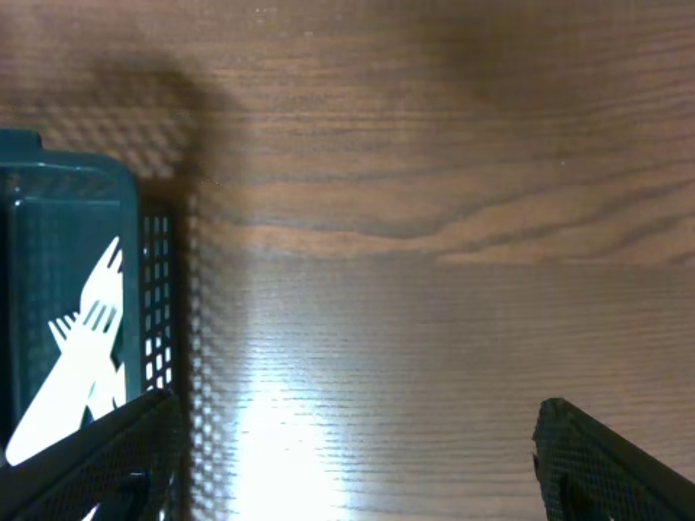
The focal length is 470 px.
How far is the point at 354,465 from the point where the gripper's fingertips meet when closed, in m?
0.22

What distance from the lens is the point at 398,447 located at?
0.29 m

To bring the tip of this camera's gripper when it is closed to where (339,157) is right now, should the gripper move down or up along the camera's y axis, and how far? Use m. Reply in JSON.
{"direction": "up", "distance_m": 0.097}

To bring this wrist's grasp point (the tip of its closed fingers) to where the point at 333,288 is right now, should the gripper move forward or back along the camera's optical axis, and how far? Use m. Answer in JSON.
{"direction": "forward", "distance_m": 0.193}

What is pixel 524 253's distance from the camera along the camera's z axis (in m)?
0.28

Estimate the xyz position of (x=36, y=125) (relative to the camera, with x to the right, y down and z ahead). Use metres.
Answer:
(-0.188, -0.082, 0.284)

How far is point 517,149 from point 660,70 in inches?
3.86

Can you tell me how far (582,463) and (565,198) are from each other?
237 mm

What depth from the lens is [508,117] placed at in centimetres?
27.9

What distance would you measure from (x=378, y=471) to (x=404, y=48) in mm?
260

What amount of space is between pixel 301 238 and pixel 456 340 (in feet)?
0.38

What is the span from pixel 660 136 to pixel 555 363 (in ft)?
0.50

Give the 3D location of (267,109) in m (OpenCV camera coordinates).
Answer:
(-0.048, -0.091, 0.281)

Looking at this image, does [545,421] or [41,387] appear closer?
[545,421]

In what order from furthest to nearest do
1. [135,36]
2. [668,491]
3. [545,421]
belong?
[135,36] > [545,421] > [668,491]

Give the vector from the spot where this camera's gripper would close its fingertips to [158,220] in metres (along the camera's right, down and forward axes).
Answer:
(-0.103, -0.056, 0.158)

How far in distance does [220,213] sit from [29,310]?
0.430ft

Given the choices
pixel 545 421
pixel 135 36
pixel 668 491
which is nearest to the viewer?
pixel 668 491

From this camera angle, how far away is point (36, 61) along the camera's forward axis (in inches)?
11.07

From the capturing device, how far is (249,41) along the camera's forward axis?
0.28 metres

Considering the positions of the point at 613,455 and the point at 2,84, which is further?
the point at 2,84

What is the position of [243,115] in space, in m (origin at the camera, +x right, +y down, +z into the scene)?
(-0.062, -0.087, 0.282)

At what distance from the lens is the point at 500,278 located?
0.29m

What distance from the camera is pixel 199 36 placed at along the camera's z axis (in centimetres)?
27.9

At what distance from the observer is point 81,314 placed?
0.887 feet

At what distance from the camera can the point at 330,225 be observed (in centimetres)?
28.5

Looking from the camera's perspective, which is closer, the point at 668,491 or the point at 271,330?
the point at 668,491
